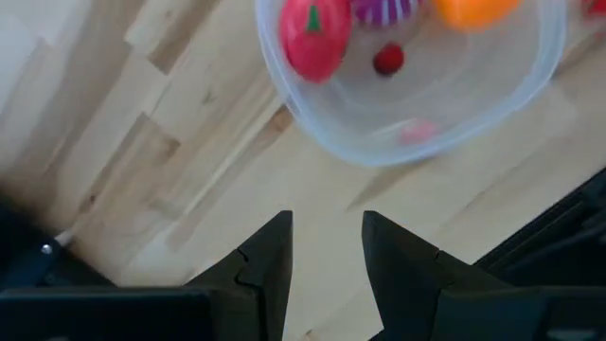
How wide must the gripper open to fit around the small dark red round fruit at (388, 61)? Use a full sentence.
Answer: Side to side, the width of the small dark red round fruit at (388, 61) is about 0.024 m.
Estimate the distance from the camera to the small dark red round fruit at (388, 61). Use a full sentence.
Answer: As far as I can tell, the small dark red round fruit at (388, 61) is 0.233 m from the camera.
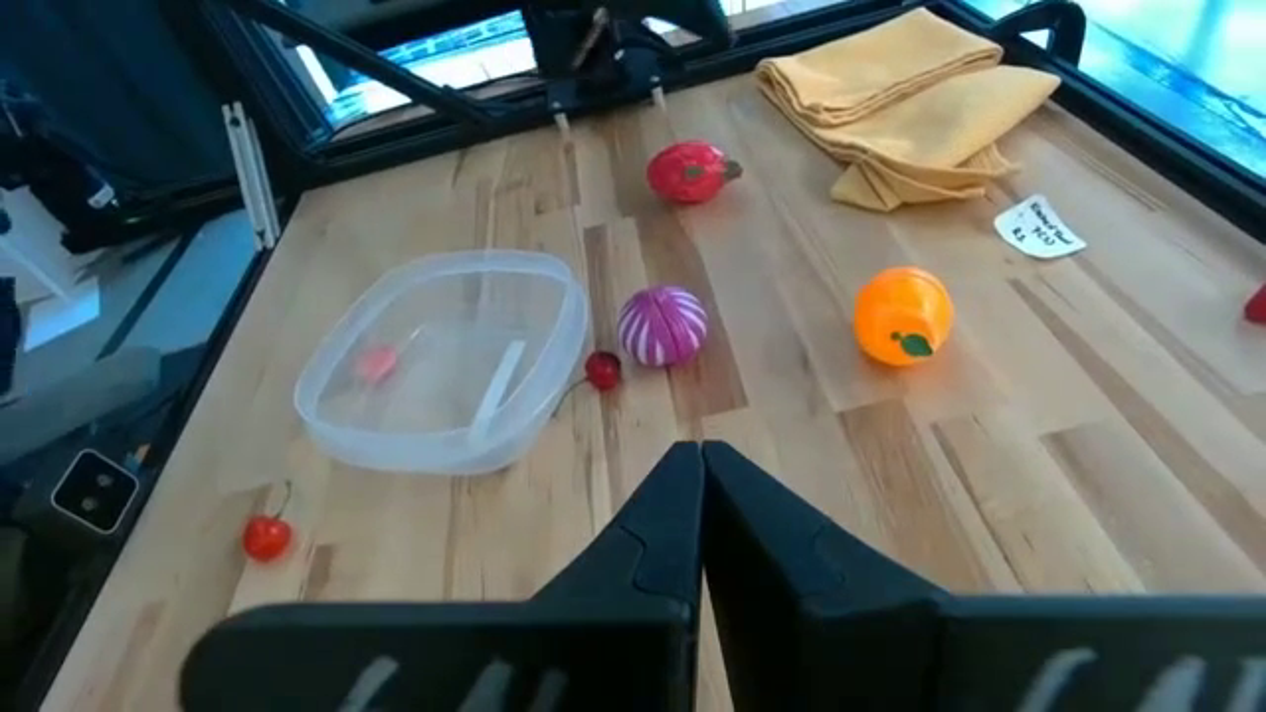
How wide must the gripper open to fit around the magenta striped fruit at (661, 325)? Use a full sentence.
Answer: Side to side, the width of the magenta striped fruit at (661, 325) is about 0.055 m.
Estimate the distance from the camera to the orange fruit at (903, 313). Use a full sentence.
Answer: As far as I can tell, the orange fruit at (903, 313) is 0.352 m from the camera.
